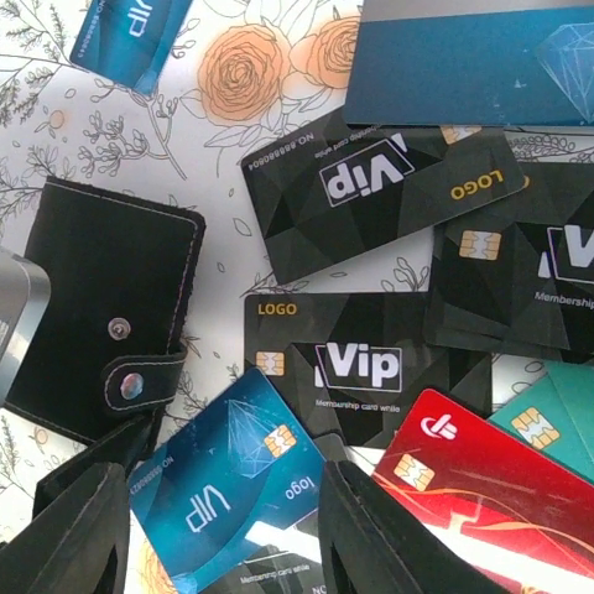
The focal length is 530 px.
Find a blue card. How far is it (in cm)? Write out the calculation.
Position in the image: (227, 483)
Edges: (182, 429), (265, 543)
Size in pixels = sqrt((265 - 182)^2 + (543 - 429)^2) = 141 px
True size ≈ 5.3 cm
Distance from the camera = focal length * true size / size in pixels = 530 * 5.3 / 141 = 19.9 cm
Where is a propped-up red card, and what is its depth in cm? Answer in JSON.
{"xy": [521, 519], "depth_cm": 15.8}
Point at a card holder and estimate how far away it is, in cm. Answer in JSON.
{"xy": [114, 241], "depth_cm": 21.6}
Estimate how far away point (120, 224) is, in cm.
21.6
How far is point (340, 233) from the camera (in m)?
0.185
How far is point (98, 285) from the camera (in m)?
0.218
